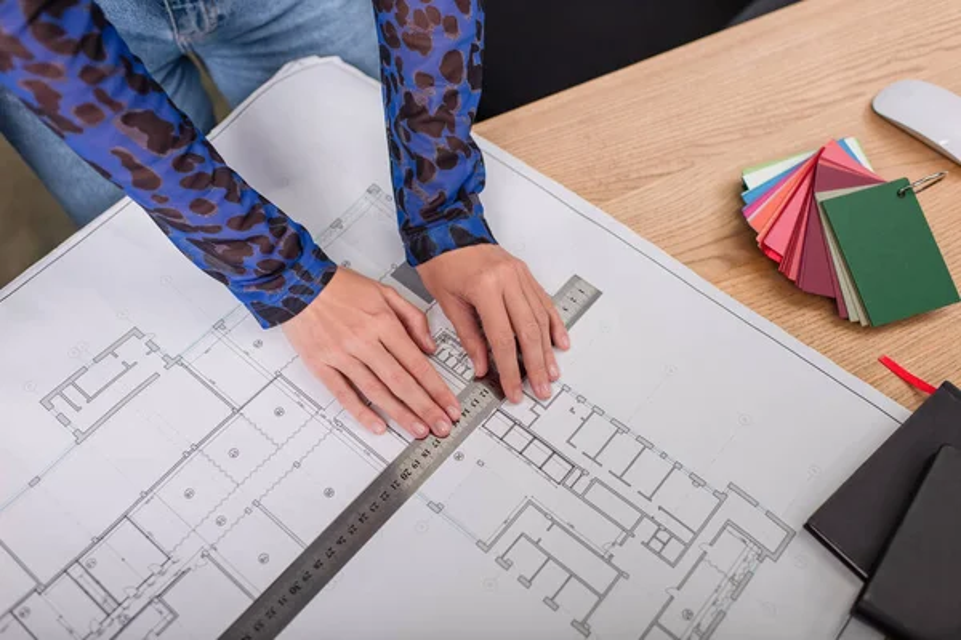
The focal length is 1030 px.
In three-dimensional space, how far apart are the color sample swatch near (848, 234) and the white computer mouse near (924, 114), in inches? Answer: Estimated: 5.5 inches.
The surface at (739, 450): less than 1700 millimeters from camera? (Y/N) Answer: Y
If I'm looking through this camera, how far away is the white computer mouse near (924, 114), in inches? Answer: Estimated at 32.4 inches.
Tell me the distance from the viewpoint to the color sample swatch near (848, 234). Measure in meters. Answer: 0.769 meters from the camera.
